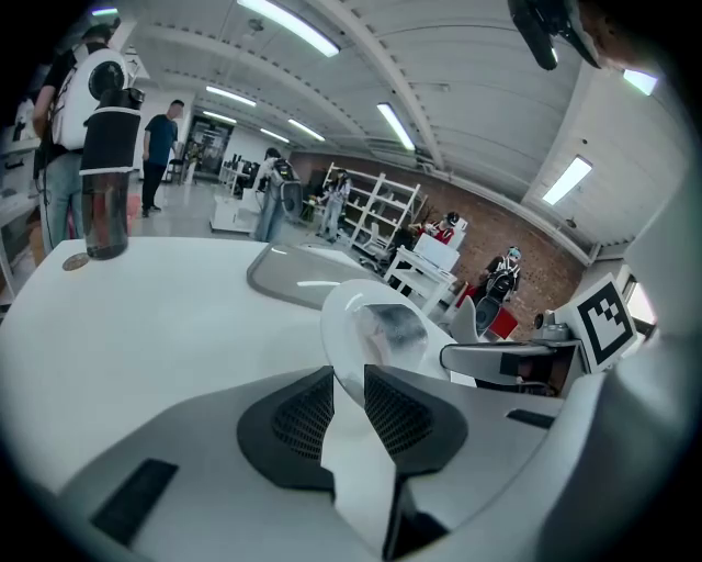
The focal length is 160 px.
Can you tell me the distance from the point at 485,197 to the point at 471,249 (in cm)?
114.1

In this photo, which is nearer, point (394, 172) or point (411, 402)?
point (411, 402)

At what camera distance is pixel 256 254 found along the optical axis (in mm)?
347

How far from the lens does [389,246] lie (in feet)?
11.492

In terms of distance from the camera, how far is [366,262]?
343.7cm

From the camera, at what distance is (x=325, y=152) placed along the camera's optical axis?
4.971 metres

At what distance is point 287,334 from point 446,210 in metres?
4.167

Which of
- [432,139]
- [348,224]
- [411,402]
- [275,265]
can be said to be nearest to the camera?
[411,402]

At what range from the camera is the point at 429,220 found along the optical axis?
348.8 cm

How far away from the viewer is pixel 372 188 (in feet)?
12.630

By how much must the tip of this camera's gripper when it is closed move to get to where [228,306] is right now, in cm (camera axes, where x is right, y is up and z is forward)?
(-17.2, 2.2, 8.7)

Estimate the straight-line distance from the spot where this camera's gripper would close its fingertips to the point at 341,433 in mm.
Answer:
95

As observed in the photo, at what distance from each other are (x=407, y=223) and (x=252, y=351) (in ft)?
13.418

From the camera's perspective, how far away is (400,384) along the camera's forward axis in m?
0.073

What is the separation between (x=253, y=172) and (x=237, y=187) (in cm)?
80.4

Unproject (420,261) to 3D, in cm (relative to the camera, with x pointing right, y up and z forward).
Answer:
(69.8, 21.1, 153.9)

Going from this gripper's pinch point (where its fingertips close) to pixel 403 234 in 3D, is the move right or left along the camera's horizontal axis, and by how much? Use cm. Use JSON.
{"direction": "right", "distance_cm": 107.0}

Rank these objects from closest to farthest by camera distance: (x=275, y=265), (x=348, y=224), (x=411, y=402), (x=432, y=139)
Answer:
1. (x=411, y=402)
2. (x=275, y=265)
3. (x=432, y=139)
4. (x=348, y=224)

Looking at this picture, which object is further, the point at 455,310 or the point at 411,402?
the point at 455,310

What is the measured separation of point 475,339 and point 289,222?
13.682 ft

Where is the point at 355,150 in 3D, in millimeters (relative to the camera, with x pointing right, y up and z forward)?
(209, 4009, 4245)

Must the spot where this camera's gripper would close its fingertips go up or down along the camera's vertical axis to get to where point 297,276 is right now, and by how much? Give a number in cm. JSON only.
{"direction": "up", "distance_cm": 6.8}

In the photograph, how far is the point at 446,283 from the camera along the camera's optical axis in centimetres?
132.8

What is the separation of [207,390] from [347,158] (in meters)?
6.090

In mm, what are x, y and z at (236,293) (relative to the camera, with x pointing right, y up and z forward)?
(-170, -15, 224)

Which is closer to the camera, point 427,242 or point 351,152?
point 427,242

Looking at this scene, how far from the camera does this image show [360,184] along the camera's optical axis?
13.273ft
